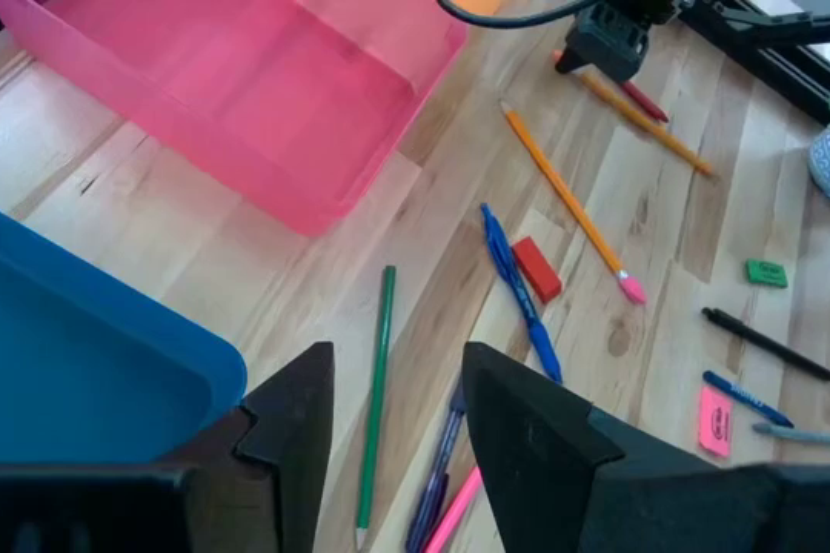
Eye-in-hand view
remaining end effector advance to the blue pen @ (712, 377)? 248 mm
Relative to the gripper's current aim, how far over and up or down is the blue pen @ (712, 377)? Right 269 mm, down 151 mm
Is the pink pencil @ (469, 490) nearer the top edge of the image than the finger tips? No
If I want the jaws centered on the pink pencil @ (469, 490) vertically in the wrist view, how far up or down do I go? Down 170 mm
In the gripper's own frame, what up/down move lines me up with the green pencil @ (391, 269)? Down 53 mm
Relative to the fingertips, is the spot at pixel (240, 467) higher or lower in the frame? Lower
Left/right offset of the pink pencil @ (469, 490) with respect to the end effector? Right 56 mm
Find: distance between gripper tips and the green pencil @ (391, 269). 230 mm
